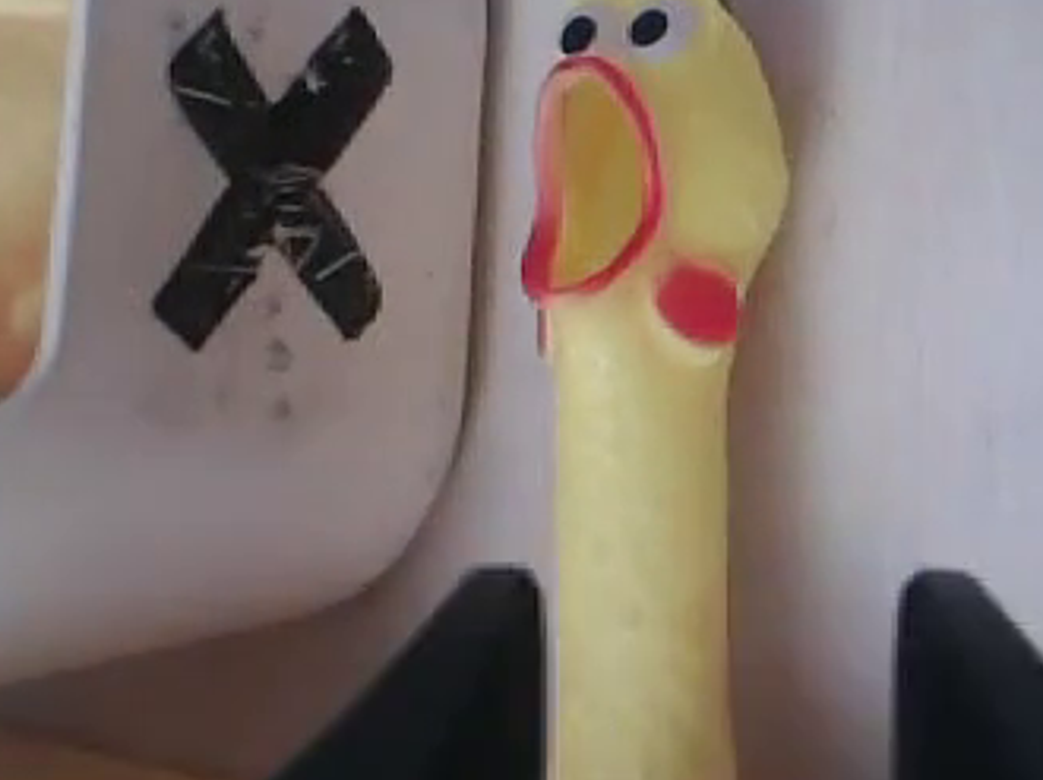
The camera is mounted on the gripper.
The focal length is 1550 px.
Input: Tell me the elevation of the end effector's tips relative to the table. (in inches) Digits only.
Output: 4.5
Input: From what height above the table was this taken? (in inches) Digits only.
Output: 8.5
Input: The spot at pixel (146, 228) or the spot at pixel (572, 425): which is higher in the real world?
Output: spot at pixel (146, 228)
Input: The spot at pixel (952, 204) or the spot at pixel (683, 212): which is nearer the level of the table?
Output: spot at pixel (952, 204)
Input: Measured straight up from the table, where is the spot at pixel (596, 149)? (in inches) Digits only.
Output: 2.0
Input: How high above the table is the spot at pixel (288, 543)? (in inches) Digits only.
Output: 1.5
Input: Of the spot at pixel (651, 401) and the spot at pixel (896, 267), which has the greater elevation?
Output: spot at pixel (651, 401)
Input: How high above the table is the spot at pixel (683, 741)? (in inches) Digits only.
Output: 1.3
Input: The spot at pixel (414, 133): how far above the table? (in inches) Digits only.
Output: 0.9
